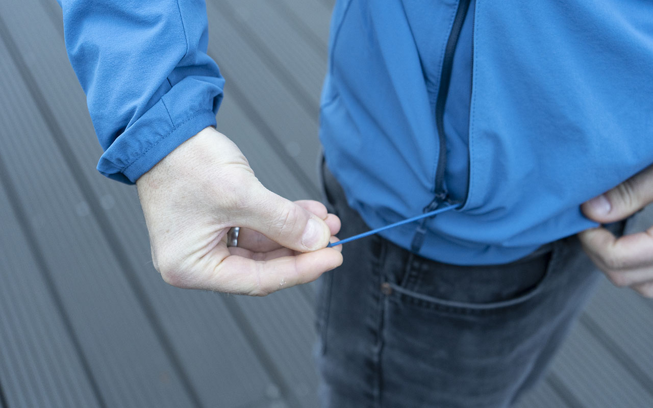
**Question:** From the camera's point of view, is the jacket cuff or the blue drawstring cord farther away?
**Answer:** The blue drawstring cord.

**Question:** Which is closer: the jean pocket, point (x=143, y=172)?
**Answer:** Point (x=143, y=172).

**Question:** What distance is there between the jean pocket near (x=471, y=284) and the jacket cuff near (x=160, y=132)? Round it.
**Answer:** 27 centimetres.

**Question:** Straight-line distance, point (x=360, y=291) to the blue drawstring cord near (x=396, y=224)? Round it.
**Answer:** 11 centimetres.

**Question:** Work out how far point (x=185, y=206) is from point (x=143, y=172). Round it.
**Answer:** 4 centimetres.

**Question:** I'd like the distance from the camera to point (x=221, y=269). Round it.
**Answer:** 41 centimetres.

